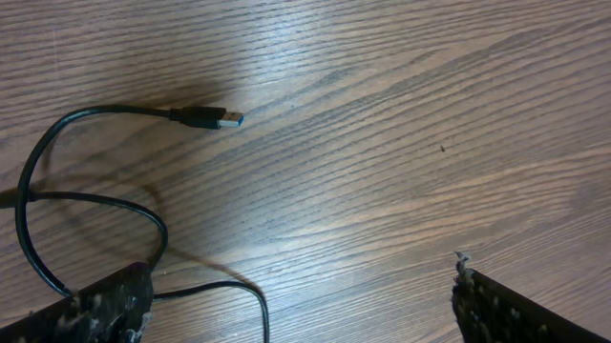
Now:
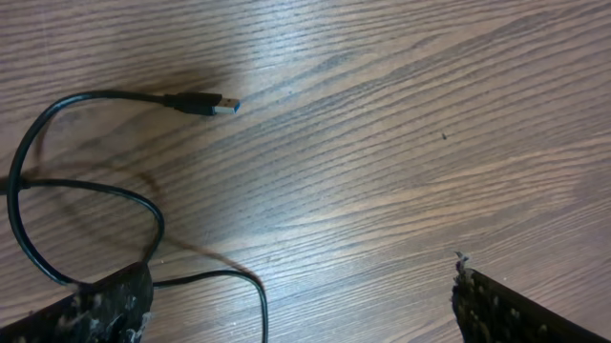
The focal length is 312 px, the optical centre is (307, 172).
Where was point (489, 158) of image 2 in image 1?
[486, 170]
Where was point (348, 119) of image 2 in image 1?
[349, 132]
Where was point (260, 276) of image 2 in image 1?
[261, 287]
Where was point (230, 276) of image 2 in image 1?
[232, 287]
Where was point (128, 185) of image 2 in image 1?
[132, 197]
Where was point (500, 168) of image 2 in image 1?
[498, 179]
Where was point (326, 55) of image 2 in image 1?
[327, 71]
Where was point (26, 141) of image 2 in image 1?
[34, 155]
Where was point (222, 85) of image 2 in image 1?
[226, 99]
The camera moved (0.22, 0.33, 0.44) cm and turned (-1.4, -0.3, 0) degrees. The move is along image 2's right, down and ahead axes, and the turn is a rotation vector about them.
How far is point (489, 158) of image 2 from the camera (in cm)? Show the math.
Match in image 1: (486, 170)
Lens distortion: small
Corrected for the turn = (486, 170) rotated by (1.4, 0.3, 0) degrees = (488, 162)
Disparity in y = 162 - 158 = 4 px, too small to triangulate
Depth: about 28.2 cm
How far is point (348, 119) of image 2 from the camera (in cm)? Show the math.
Match in image 1: (349, 132)
Lens distortion: small
Corrected for the turn = (349, 132) rotated by (1.4, 0.3, 0) degrees = (351, 124)
Disparity in y = 124 - 119 = 5 px, too small to triangulate
Depth: about 24.0 cm
